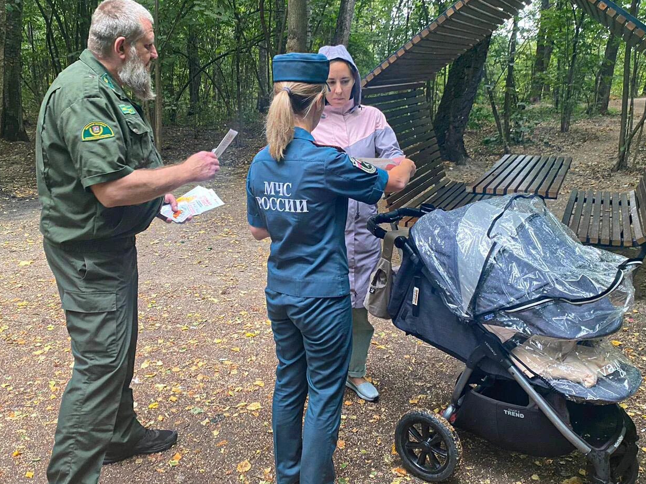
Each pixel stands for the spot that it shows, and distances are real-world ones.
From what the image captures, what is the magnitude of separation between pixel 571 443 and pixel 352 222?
5.01ft

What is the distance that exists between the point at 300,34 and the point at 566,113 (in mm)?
9354

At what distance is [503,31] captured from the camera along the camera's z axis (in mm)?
13936

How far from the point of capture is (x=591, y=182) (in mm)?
9509

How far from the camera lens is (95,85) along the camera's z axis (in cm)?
221

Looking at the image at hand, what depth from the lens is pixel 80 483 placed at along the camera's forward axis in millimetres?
2368

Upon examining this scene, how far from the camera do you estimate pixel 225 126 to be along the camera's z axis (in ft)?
50.4

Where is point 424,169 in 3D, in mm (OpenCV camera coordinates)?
(1122, -801, 6235)

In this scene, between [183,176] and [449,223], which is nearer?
[183,176]

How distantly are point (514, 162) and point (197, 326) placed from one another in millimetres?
4632

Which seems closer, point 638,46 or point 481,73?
point 638,46

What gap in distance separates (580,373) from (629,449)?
50 centimetres

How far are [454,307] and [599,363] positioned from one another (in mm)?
644

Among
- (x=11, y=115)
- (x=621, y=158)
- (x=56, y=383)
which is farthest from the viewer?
(x=11, y=115)

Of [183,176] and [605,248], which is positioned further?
[605,248]

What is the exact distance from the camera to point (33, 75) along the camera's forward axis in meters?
17.5

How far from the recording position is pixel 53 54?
51.4 feet

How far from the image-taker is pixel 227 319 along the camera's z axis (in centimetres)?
479

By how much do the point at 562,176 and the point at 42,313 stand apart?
5.21m

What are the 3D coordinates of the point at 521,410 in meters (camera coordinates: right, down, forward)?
(0.86, 0.74, 2.46)

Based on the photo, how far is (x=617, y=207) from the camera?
18.4 feet

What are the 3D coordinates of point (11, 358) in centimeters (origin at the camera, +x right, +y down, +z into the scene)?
(-226, 85, 415)

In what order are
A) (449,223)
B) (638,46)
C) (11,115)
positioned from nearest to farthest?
(449,223), (638,46), (11,115)
